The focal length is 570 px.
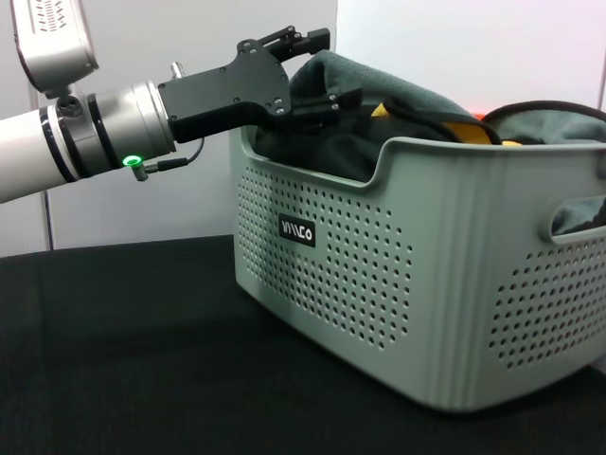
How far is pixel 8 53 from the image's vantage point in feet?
2.137

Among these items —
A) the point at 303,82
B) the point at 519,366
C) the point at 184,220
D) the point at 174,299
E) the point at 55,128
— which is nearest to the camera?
the point at 55,128

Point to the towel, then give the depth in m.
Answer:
[379, 105], 0.466 m

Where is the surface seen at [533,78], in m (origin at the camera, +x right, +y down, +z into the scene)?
(0.227, -0.154, 0.586)

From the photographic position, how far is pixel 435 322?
39.8cm

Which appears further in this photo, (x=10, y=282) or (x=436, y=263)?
(x=10, y=282)

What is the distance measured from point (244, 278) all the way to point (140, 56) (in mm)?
316

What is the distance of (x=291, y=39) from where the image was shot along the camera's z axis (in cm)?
44.5

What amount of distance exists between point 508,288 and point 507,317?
0.024 meters

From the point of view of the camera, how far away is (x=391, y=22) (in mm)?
739

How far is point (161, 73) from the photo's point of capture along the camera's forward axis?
73.1cm

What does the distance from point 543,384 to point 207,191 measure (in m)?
0.513

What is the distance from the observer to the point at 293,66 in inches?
31.58

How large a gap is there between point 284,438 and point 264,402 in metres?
0.045

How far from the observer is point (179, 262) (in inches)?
28.35

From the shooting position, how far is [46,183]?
0.389 m

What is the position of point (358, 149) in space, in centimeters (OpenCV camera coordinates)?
(3.7, -6.1, 43.1)

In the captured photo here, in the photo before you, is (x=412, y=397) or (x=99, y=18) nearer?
(x=412, y=397)
